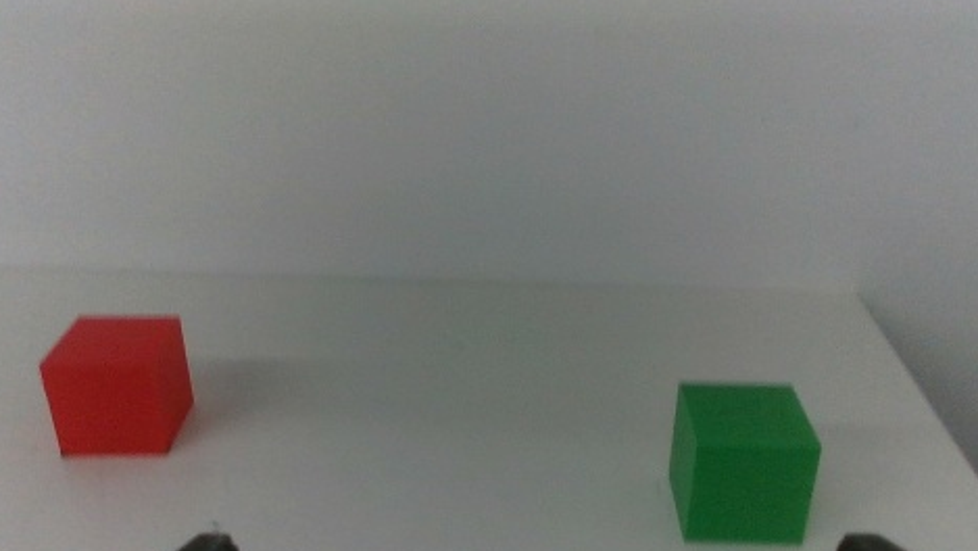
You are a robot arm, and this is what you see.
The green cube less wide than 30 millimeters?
No
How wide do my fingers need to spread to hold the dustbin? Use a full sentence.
I don't see any dustbin in this image.
